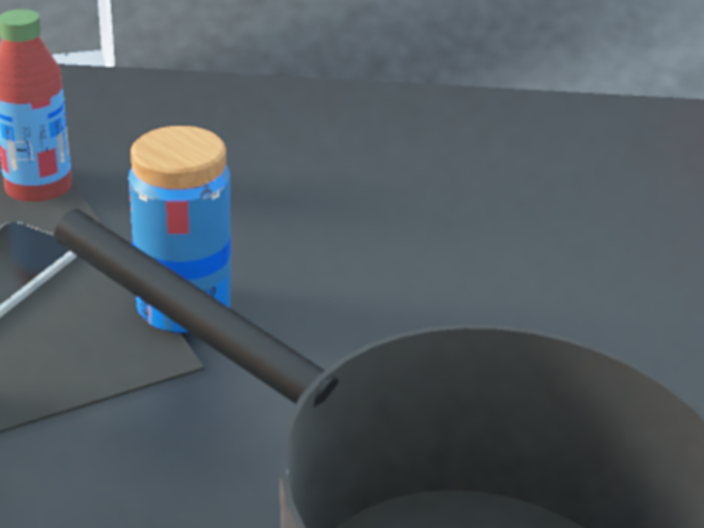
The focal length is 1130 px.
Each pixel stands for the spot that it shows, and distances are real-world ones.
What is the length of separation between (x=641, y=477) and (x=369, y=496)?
14.0 centimetres

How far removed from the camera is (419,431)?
1.992ft

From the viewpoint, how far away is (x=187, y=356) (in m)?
0.72

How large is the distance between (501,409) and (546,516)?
6.9 centimetres

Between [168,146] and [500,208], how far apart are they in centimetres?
30.9

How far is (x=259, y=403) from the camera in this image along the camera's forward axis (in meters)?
0.69

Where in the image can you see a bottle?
(30, 111)

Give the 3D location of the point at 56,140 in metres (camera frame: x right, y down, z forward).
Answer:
(-0.227, -0.095, 0.847)

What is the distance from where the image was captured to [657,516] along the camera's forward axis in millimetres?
574

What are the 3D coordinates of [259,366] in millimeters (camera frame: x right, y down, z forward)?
(-45, 50, 544)

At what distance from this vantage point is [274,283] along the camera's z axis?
796mm

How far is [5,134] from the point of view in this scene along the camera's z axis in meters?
0.83

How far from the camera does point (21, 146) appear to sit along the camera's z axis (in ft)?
2.74

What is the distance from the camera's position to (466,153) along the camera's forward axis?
0.96m
